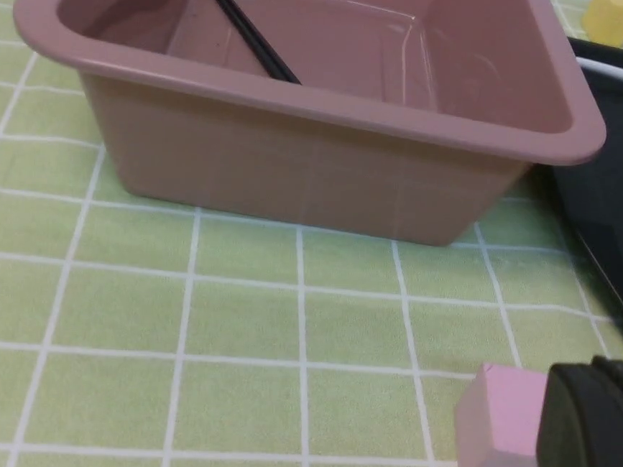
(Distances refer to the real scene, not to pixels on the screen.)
distance from the point at (306, 334) to the point at (366, 263): 54 millimeters
the point at (608, 417) vs the point at (366, 263) nearer camera: the point at (608, 417)
closer one (the point at (300, 39), the pink cube at (500, 427)): the pink cube at (500, 427)
the point at (340, 160) depth: 266 millimeters
the point at (557, 376) depth from viewpoint: 108 millimeters
the point at (306, 334) observed depth: 269 millimeters
